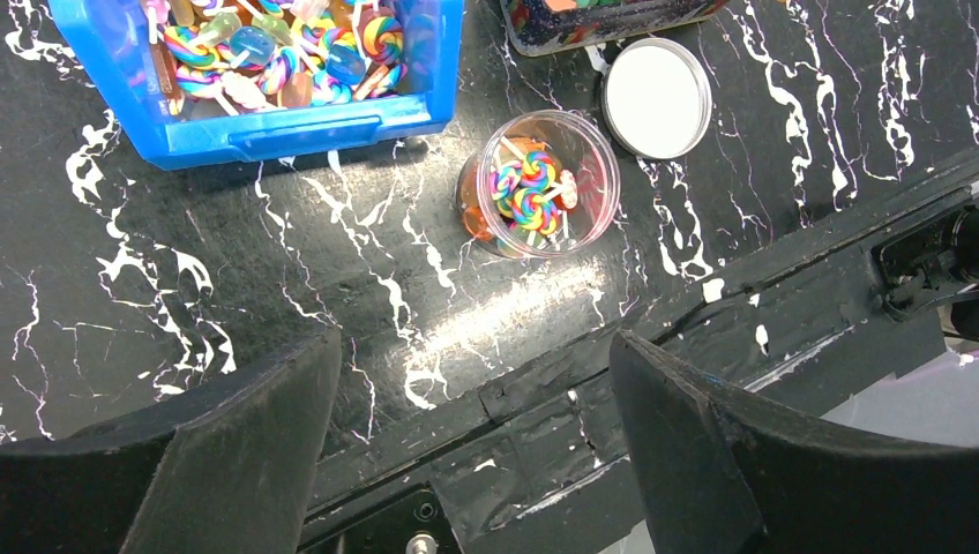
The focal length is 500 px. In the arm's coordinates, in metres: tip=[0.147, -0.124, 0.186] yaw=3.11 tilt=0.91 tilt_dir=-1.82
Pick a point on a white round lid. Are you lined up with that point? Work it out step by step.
White round lid: at (657, 87)
Where the gripper would land if lowered vertically: (402, 311)
Error right in the image ≈ 0.181 m
Error up in the image ≈ 0.160 m
Image right, in the arm's axes = (cos(yaw), sin(yaw)) = (cos(3.11), sin(3.11)) = (-1.000, 0.032)
Image up, in the arm's axes = (-sin(yaw), cos(yaw)) = (-0.032, -1.000)
Move = error right · image right + error up · image up = 0.181 · (-1.000, 0.032) + 0.160 · (-0.032, -1.000) = (-0.186, -0.154) m
New position = tip + move = (0.147, -0.124) + (-0.186, -0.154) = (-0.039, -0.278) m
Distance to move = √((-0.186)² + (-0.154)²) = 0.241 m
Lined up (within 0.02 m)? 0.241 ≥ 0.02, so no
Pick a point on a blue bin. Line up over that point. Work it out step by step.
Blue bin: at (253, 135)
Where the gripper would land if lowered vertically: (402, 311)
Error right in the image ≈ -0.080 m
Error up in the image ≈ 0.089 m
Image right, in the arm's axes = (cos(yaw), sin(yaw)) = (cos(3.11), sin(3.11)) = (-1.000, 0.032)
Image up, in the arm's axes = (-sin(yaw), cos(yaw)) = (-0.032, -1.000)
Move = error right · image right + error up · image up = -0.080 · (-1.000, 0.032) + 0.089 · (-0.032, -1.000) = (0.077, -0.092) m
New position = tip + move = (0.147, -0.124) + (0.077, -0.092) = (0.224, -0.216) m
Distance to move = √(0.077² + (-0.092)²) = 0.120 m
Lined up to begin with (within 0.02 m)? 0.120 ≥ 0.02, so no
